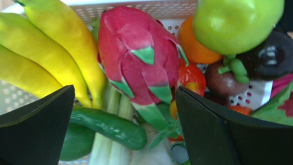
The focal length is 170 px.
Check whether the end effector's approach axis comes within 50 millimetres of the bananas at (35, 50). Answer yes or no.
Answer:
no
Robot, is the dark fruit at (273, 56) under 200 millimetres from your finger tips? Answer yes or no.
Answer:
yes
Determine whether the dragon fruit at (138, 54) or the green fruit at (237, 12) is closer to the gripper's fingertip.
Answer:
dragon fruit
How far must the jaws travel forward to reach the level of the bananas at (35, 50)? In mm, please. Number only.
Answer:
38
